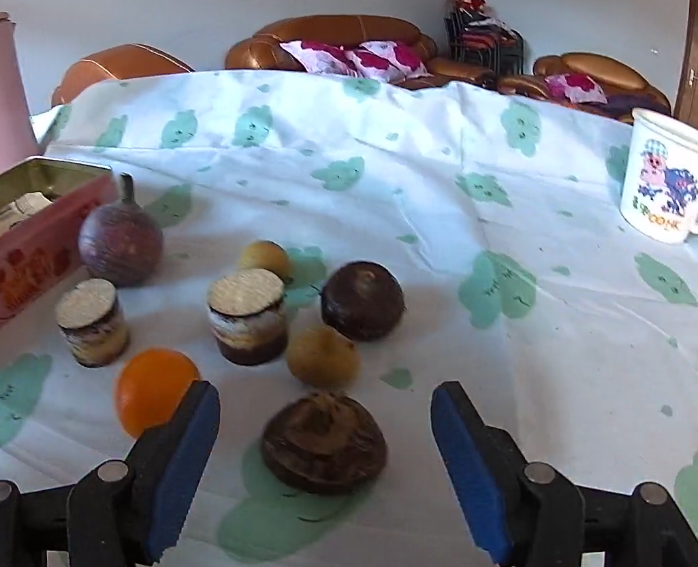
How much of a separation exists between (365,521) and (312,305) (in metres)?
0.115

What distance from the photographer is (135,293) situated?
215mm

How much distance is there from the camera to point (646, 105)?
2571mm

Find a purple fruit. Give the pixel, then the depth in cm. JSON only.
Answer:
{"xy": [121, 244], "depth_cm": 19.8}

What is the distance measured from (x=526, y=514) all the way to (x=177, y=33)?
2846 mm

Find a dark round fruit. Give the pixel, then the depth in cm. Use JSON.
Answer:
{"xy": [363, 299], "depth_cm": 18.7}

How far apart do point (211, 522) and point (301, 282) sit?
0.451 feet

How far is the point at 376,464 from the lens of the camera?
0.129 meters

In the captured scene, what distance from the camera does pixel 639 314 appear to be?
0.212m

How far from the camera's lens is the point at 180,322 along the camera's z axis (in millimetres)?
199

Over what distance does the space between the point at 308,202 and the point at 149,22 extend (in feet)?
8.321

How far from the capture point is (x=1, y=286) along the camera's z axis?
0.591 feet

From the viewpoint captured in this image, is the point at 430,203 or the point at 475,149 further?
the point at 475,149

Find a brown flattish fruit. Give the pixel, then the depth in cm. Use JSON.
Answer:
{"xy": [325, 442], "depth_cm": 12.6}

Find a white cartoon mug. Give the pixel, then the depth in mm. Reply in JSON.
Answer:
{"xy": [673, 186], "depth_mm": 260}

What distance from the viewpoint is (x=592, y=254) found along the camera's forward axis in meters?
0.262

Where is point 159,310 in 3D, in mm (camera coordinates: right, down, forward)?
(-100, 15, 205)

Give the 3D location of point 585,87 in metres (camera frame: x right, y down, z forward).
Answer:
(1.939, -1.565, 2.714)

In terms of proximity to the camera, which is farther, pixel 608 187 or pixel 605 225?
pixel 608 187

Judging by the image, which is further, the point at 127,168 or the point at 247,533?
the point at 127,168

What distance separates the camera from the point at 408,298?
21.9 centimetres
